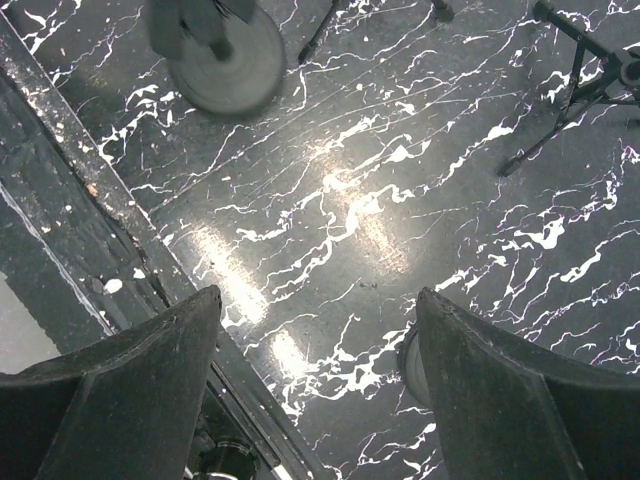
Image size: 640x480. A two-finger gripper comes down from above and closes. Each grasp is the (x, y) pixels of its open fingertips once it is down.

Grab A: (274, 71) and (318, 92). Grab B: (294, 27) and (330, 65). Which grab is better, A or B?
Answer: B

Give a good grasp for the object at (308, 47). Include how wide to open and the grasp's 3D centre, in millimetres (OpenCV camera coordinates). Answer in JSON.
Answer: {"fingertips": [[303, 35], [325, 52]], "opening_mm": 28, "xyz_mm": [-6, -201, 393]}

